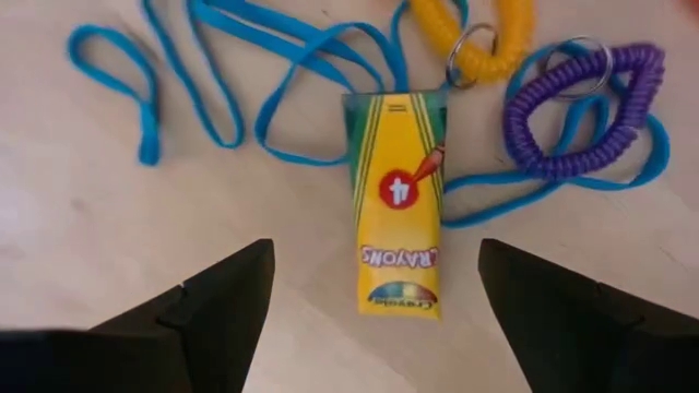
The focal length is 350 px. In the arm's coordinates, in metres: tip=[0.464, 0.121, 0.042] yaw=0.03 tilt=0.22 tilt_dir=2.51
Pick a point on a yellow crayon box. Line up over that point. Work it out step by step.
Yellow crayon box: at (399, 202)
Spot straight below the gripper: (389, 227)
Offset right in the picture ≈ 0.003 m
Offset up in the picture ≈ 0.011 m
Picture right, in the arm's axes = (cos(yaw), sin(yaw)) = (cos(0.03), sin(0.03)) = (1.000, 0.030)
Picture up, in the arm's axes = (-sin(yaw), cos(yaw)) = (-0.030, 1.000)
Move = offset right × picture right + offset up × picture up = 0.003 × (1.000, 0.030) + 0.011 × (-0.030, 1.000) = (0.003, 0.011) m
Goal = tip + move = (0.464, 0.121) + (0.003, 0.011) = (0.467, 0.132) m
Length of the move = √(0.003² + 0.011²) = 0.011 m
Lined up before the move (within 0.02 m)? 0.011 < 0.02, so yes
